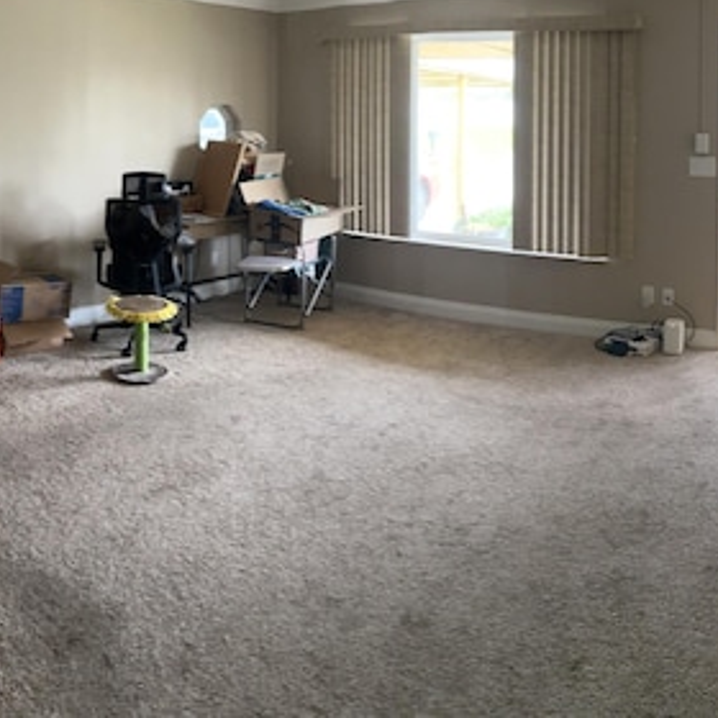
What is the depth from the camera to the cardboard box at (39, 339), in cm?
587.5
